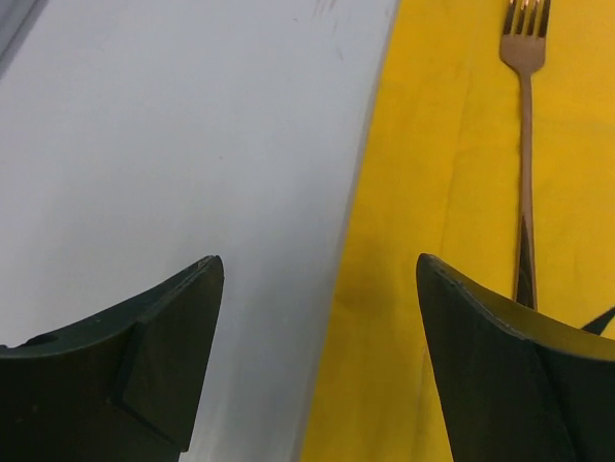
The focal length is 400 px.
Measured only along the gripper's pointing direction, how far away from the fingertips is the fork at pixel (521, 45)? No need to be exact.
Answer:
The fork at pixel (521, 45): 13 cm.
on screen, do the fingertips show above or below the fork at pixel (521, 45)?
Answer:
In the camera image, the fingertips are below the fork at pixel (521, 45).
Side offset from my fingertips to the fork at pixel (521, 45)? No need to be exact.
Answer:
11 cm to the right, more or less.
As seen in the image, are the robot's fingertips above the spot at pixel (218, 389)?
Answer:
Yes.
